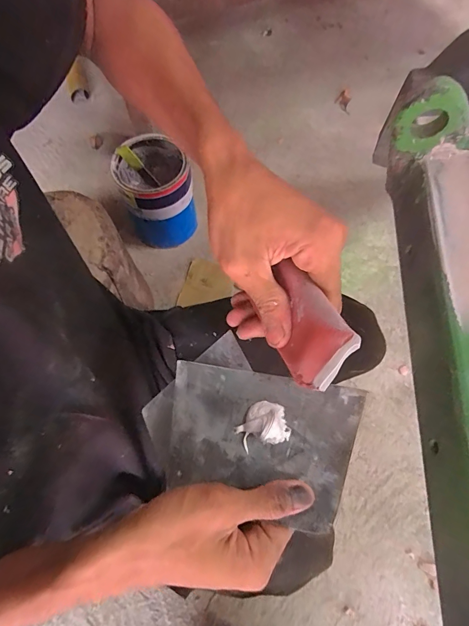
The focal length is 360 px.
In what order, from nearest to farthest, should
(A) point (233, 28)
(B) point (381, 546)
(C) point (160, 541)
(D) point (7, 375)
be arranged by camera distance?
(C) point (160, 541) < (D) point (7, 375) < (B) point (381, 546) < (A) point (233, 28)

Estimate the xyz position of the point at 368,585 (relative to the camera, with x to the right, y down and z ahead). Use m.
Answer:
(0.235, 0.479, 0.638)

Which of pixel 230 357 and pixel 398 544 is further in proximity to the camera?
pixel 398 544

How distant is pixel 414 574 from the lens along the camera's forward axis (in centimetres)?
64.6

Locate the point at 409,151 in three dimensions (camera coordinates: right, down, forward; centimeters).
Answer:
(13.5, -12.4, 28.0)

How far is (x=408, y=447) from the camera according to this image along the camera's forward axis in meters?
0.72

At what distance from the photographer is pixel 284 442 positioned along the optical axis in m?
0.26

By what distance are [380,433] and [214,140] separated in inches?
27.40

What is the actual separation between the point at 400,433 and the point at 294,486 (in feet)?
1.95

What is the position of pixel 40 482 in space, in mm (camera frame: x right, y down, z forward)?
(-168, 146, 313)

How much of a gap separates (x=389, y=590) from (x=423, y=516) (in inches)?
5.54

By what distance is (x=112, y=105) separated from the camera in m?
1.15

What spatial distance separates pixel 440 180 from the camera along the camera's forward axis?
0.27 m

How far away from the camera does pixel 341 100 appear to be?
1134 mm

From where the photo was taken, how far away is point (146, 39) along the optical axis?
0.971ft

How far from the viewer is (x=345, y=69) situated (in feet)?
4.20

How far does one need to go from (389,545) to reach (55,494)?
61.3 centimetres

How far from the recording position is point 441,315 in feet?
0.78

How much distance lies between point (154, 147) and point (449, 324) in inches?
31.43

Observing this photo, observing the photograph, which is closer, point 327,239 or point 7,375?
point 327,239

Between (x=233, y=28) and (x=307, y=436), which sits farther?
(x=233, y=28)

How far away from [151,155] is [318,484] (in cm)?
82.9

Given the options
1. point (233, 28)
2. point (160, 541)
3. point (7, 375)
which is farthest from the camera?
point (233, 28)
